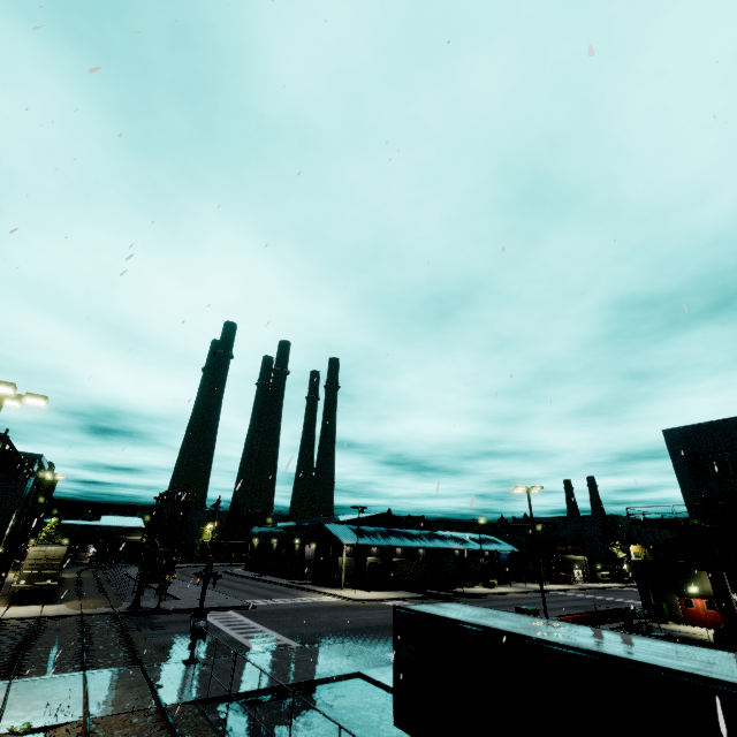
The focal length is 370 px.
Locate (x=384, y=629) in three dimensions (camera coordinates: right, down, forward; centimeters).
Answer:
(114, 1920, 2712)

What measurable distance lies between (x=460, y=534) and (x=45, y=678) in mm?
74952

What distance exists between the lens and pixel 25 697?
1294cm

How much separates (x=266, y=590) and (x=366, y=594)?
13098 mm

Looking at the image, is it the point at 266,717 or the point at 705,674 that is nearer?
the point at 705,674

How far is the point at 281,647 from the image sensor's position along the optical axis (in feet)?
69.9

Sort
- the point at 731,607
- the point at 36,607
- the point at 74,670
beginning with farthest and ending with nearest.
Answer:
the point at 36,607, the point at 731,607, the point at 74,670

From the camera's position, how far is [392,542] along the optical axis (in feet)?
178

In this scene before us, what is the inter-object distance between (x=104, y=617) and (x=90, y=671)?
14.5 meters

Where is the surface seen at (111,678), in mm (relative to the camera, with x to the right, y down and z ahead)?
(-10411, 12554, 14906)

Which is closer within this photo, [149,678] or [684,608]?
[149,678]

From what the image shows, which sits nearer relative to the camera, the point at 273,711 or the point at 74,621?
the point at 273,711

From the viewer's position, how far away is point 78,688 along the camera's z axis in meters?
13.9

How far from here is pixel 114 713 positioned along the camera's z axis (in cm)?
1201

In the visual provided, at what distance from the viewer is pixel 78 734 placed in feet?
34.9

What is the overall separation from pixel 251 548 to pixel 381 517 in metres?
30.9

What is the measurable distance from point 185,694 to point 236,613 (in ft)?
65.2

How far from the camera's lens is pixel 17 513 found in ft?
184

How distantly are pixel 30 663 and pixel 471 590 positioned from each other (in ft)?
168

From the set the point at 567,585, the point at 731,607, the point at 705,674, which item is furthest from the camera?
the point at 567,585

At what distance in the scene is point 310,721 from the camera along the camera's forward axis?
13055mm

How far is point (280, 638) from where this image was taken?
23375 millimetres

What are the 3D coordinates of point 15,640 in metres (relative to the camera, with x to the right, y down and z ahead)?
(-19.44, 15.00, 20.30)
